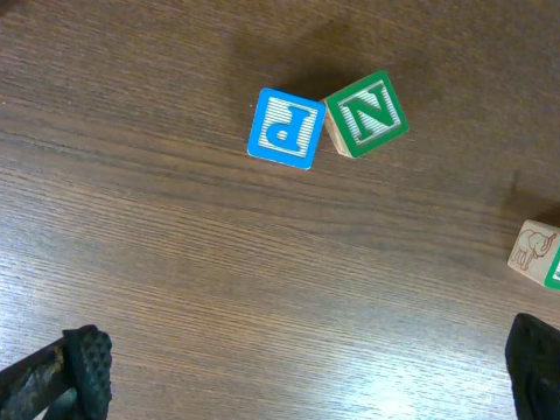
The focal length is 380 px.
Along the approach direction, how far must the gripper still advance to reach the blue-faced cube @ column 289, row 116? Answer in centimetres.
Estimated 9.8 cm.
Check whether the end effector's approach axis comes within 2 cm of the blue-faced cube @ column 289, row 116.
No.
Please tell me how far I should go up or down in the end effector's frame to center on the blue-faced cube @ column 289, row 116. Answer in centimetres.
You'd move 3.6 cm up.
